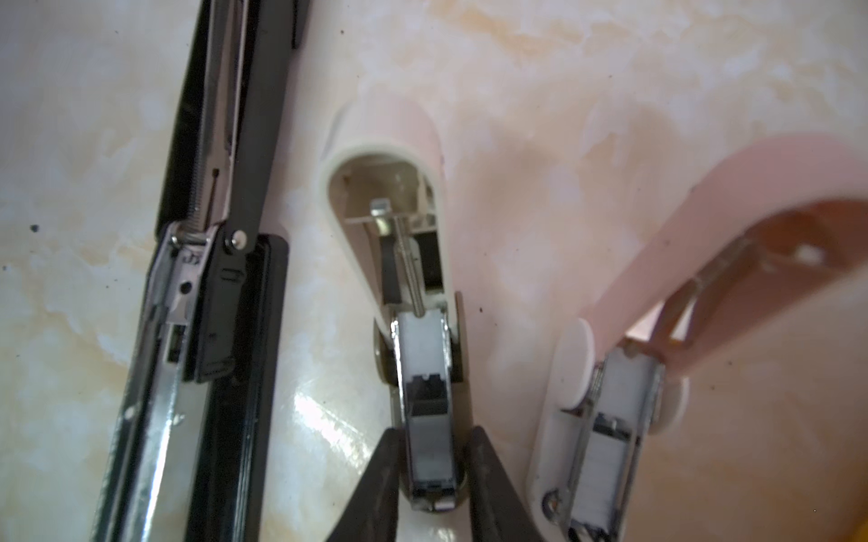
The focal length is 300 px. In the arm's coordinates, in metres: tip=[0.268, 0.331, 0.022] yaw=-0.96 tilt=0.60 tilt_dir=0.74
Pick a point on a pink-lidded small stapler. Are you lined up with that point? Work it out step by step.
Pink-lidded small stapler: pixel (610, 412)
Spot straight below the gripper: (427, 444)
Error right in the image: about 0.053 m
Error up in the image: about 0.011 m
Image right, in the arm's axes = (cos(yaw), sin(yaw)) = (cos(-0.96), sin(-0.96)) = (0.574, -0.819)
Image up, in the arm's axes = (-sin(yaw), cos(yaw)) = (0.819, 0.574)
Move = error right * image right + error up * image up = 0.053 * (0.574, -0.819) + 0.011 * (0.819, 0.574) = (0.039, -0.037) m
Goal = tip + move = (0.268, 0.331) + (0.039, -0.037) = (0.307, 0.294) m
Distance to move = sqrt(0.039^2 + (-0.037)^2) = 0.054 m
Lined up (within 0.02 m)? 0.054 >= 0.02, so no
